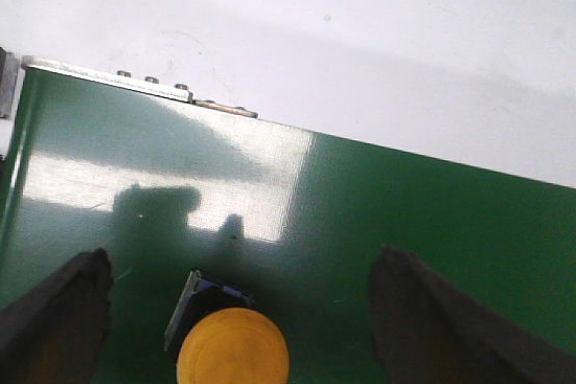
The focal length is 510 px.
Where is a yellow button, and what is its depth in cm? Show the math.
Position in the image: (233, 365)
Edges: (177, 366), (289, 366)
Span in the image = 289 − 177 = 112 px
Physical span ≈ 3.9 cm
Distance from the camera = focal length × physical span ÷ span in the image = 510 × 3.9 ÷ 112 = 17.8 cm
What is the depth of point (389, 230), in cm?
25.6
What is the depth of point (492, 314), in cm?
8.6
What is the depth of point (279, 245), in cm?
24.8
